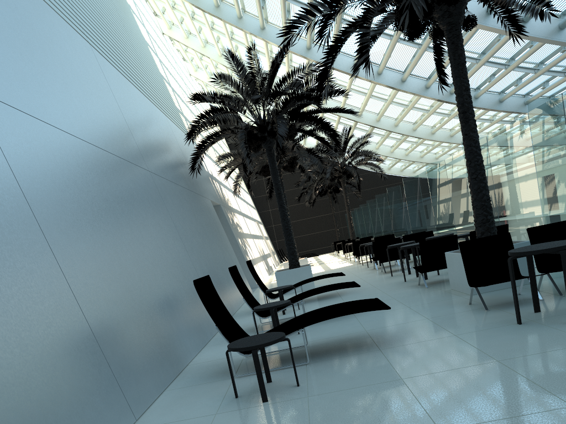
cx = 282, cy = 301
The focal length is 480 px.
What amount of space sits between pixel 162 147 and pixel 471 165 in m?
7.12

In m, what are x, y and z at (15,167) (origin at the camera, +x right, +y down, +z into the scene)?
(-2.41, -1.21, 4.33)

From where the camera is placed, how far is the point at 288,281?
43.1 ft

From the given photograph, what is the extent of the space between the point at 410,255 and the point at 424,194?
3.15 m

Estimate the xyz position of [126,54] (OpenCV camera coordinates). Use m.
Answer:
(-3.92, -6.17, 12.05)

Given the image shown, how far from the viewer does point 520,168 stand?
338 inches

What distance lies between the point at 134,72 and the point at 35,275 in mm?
10058

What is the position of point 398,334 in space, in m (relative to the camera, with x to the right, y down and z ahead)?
(1.38, 0.40, 5.78)

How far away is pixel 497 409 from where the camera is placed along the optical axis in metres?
3.14

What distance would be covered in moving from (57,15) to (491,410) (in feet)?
28.0

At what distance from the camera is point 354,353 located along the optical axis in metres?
5.32

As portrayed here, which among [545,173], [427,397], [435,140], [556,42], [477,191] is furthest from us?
[435,140]

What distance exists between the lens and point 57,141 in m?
5.50

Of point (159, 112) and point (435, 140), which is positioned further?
point (435, 140)

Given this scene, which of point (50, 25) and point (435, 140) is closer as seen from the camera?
point (50, 25)

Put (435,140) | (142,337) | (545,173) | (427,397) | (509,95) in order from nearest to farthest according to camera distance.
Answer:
(427,397)
(142,337)
(545,173)
(509,95)
(435,140)

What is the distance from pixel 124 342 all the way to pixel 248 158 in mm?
7623

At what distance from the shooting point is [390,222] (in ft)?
69.5

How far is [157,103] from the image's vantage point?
13.5 m

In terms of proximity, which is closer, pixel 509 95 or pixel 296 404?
pixel 296 404

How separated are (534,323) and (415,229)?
36.2 feet

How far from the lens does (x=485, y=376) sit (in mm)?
3789

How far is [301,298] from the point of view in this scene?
25.6 ft
